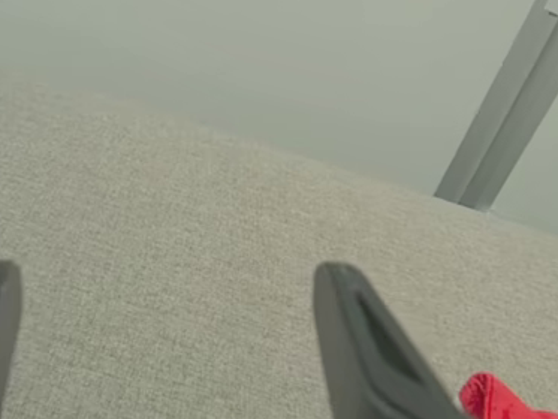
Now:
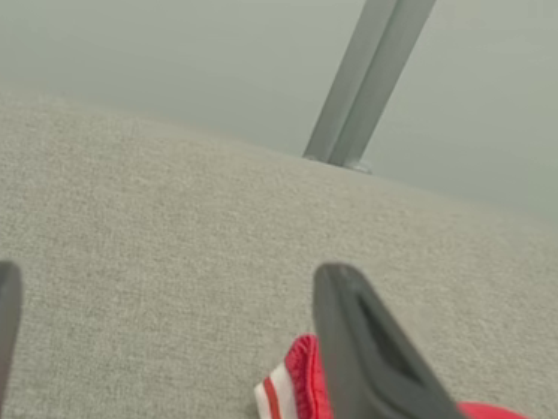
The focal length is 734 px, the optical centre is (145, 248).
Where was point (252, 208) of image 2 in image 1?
[408, 248]
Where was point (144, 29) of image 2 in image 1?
[285, 66]
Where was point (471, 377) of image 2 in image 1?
out of view
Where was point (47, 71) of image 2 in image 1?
[187, 102]
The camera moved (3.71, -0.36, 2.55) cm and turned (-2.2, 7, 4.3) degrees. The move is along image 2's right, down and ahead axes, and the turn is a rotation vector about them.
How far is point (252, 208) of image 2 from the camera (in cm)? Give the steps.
Match in image 1: (408, 248)
Lens distortion: small
Without the rotation = (408, 248) rotated by (2.2, -7, -4.3) degrees = (309, 205)
Parallax in x = 309 - 252 = 57 px
Pixels from centre = 309 - 145 = 164 px
Depth = (focal length × move right - pixels from centre × move ahead) / parallax = (734 × 3.71 - 164 × 2.55) / 57 = (2723.14 - 418.2) / 57 = 2304.94 / 57 = 40.4 cm
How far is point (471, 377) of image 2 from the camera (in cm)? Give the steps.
Match in image 1: out of view, so can't triangulate
Depth ≈ 32.0 cm
